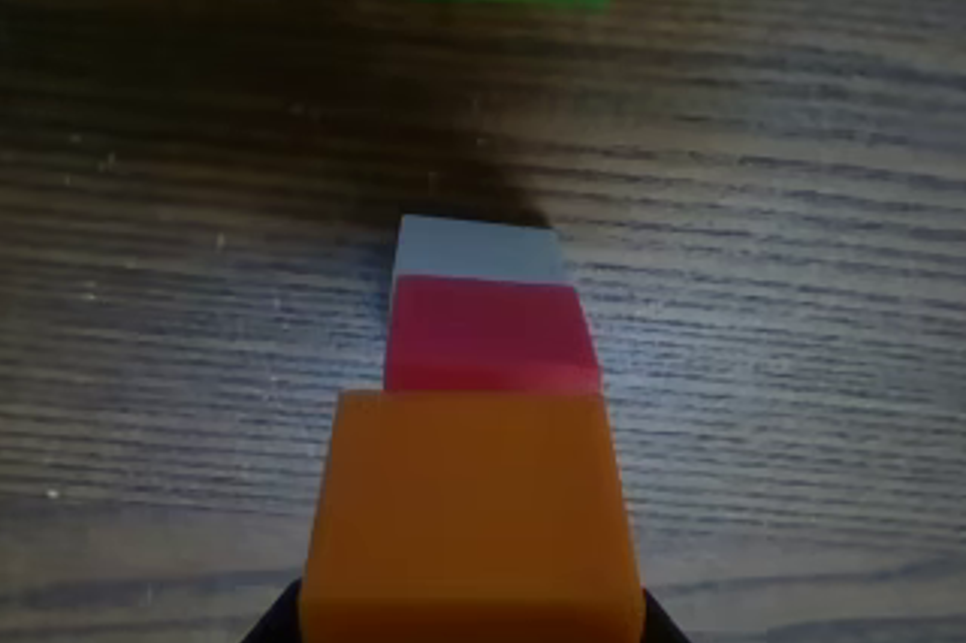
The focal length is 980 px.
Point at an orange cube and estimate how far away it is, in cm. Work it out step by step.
Pixel: (472, 599)
Endpoints: (300, 599), (641, 599)
Apparent size = 641 - 300 = 341 px
True size ≈ 2.6 cm
Distance from the camera = focal length × true size / apparent size = 980 × 2.6 / 341 = 7.5 cm
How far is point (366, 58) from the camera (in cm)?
15.2
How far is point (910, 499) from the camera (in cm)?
18.2
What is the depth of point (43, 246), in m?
0.163
